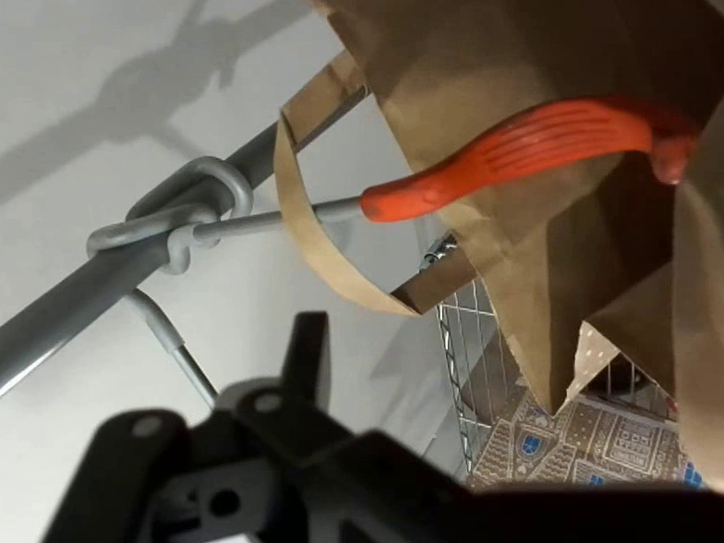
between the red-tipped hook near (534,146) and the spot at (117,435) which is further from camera The red-tipped hook near (534,146).
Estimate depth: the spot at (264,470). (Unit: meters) 0.11 m.
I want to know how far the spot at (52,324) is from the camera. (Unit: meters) 0.36 m.
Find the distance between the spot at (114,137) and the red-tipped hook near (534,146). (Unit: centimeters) 41 cm.
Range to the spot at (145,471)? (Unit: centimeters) 10 cm.
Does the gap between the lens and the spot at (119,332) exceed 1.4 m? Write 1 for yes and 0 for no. 0
